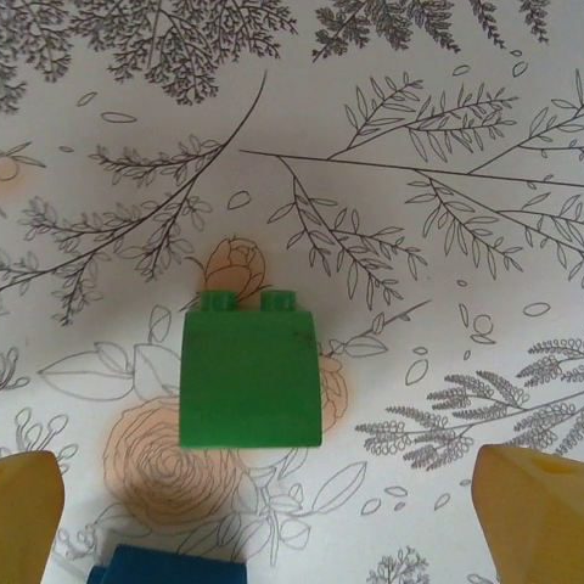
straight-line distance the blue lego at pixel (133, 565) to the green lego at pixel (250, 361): 7.0 cm
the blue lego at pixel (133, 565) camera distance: 12.9 cm
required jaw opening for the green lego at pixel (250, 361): 3.1 cm
